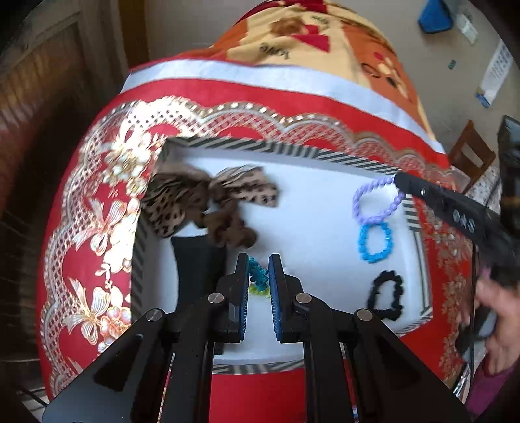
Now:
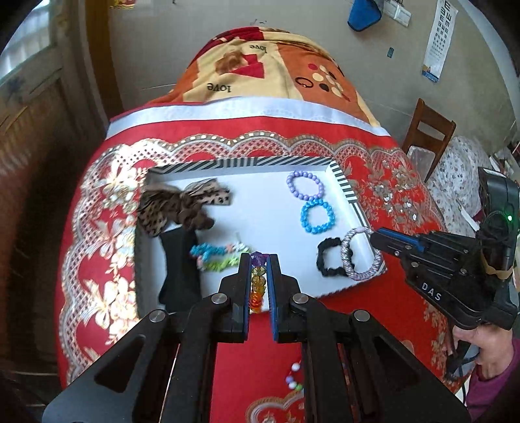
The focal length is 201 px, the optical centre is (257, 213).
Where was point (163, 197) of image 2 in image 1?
[184, 184]
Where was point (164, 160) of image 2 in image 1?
[192, 128]
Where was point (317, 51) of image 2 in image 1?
[383, 41]
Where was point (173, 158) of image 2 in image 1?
[204, 127]
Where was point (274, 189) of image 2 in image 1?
[334, 196]
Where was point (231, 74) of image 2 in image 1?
[290, 39]
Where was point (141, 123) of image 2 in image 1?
[168, 77]
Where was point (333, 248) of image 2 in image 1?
[386, 284]
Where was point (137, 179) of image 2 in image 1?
[151, 149]
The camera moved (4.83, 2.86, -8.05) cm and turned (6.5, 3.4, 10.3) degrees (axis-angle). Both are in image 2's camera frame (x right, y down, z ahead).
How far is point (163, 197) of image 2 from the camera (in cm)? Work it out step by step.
Same point in image 1: (184, 184)
Lens distortion: too large to triangulate
Depth: about 25.7 cm
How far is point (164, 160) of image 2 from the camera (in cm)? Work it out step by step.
Same point in image 1: (192, 128)
Lens distortion: too large to triangulate
Depth: about 31.4 cm
